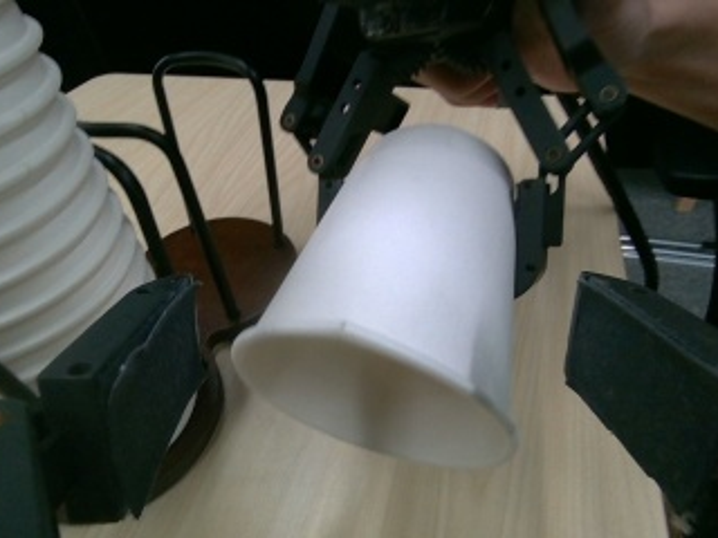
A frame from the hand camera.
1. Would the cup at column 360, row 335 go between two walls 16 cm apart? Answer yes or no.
Yes.
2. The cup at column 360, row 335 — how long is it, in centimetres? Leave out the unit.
10.2
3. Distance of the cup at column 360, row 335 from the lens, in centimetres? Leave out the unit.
10.3
